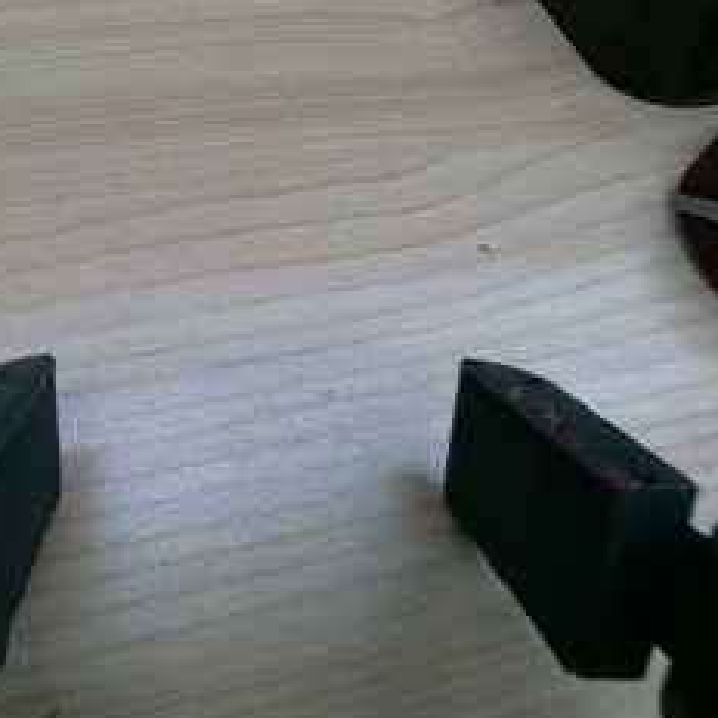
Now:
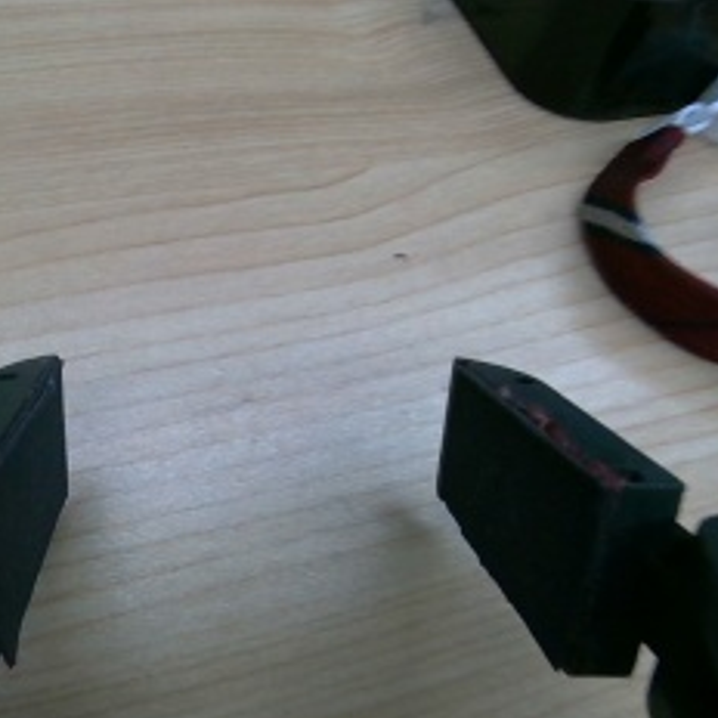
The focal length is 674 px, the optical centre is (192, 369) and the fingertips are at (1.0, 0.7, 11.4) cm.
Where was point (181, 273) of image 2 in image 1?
[255, 265]
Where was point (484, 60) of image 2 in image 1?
[561, 44]
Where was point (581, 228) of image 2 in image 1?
[676, 219]
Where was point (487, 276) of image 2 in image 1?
[577, 270]
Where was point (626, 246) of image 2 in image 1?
out of view
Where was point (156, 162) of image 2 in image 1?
[224, 150]
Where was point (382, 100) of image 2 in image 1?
[457, 86]
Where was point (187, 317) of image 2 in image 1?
[263, 310]
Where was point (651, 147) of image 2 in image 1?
out of view
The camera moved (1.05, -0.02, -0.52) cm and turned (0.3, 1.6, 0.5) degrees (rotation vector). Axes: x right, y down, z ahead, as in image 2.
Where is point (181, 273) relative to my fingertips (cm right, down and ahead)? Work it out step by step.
Match in image 1: (255, 265)
Lens distortion: small
With the camera's turn undone = (255, 265) rotated by (-0.3, -1.6, -0.5) degrees = (235, 268)
Parallax in x = 235 - 181 = 54 px
Pixels from centre = 235 - 192 = 43 px
Depth = (focal length * move right - pixels from centre * move ahead) / parallax = (674 * 1.05 - 43 * (-0.52)) / 54 = (707.7 - (-22.36)) / 54 = 730.06 / 54 = 13.5 cm
Right of the camera = (x - centre x) * depth / focal length = (181 - 192) * 13.5 / 674 = -0.2 cm
Down from the camera = (y - centre y) * depth / focal length = (273 - 369) * 13.5 / 674 = -1.9 cm
Offset = (right, down, depth) - fingertips = (-0.2, -1.9, 13.5) - (1.0, 0.7, 11.4) = (-1.2, -2.6, 2.1) cm
Between the fingers? no
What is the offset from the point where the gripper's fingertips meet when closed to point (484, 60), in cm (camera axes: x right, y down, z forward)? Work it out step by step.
Match in image 1: (561, 44)
Lens distortion: small
With the camera's turn undone = (561, 44) rotated by (-0.3, -1.6, -0.5) degrees = (533, 50)
Parallax in x = 533 - 484 = 49 px
Pixels from centre = 533 - 192 = 341 px
Depth = (focal length * move right - pixels from centre * move ahead) / parallax = (674 * 1.05 - 341 * (-0.52)) / 49 = (707.7 - (-177.32)) / 49 = 885.02 / 49 = 18.1 cm
Right of the camera = (x - centre x) * depth / focal length = (484 - 192) * 18.1 / 674 = 7.8 cm
Down from the camera = (y - centre y) * depth / focal length = (60 - 369) * 18.1 / 674 = -8.3 cm
Offset = (right, down, depth) - fingertips = (7.8, -8.3, 18.1) - (1.0, 0.7, 11.4) = (6.8, -9.0, 6.7) cm
Between the fingers? no
